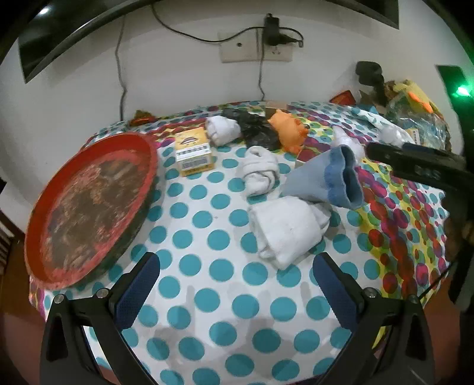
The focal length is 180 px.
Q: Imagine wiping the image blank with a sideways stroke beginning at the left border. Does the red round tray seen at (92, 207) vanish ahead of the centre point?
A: Yes.
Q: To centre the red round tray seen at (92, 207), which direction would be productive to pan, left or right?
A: Left.
